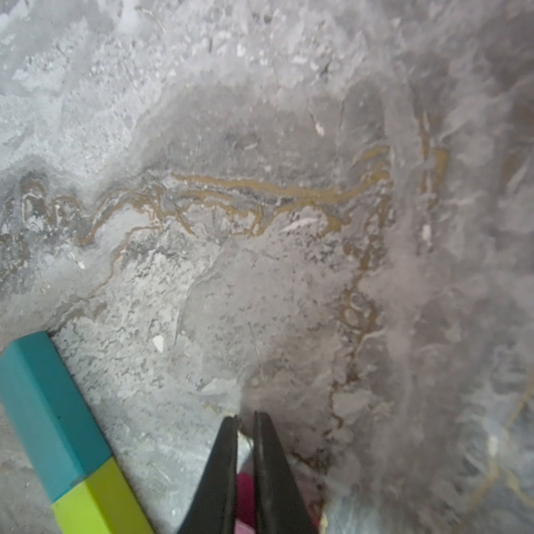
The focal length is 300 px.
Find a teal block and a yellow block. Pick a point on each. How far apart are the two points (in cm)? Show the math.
Teal block: at (56, 429), depth: about 11.9 cm
Yellow block: at (98, 508), depth: about 11.4 cm
Difference in the image plane: about 3.2 cm
Depth difference = 11.9 - 11.4 = 0.5 cm
Distance = sqrt(difference in the image plane^2 + depth difference^2) = sqrt(3.2^2 + 0.5^2) = 3.2 cm
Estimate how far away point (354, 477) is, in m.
0.088
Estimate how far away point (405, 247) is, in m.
0.077
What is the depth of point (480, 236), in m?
0.070
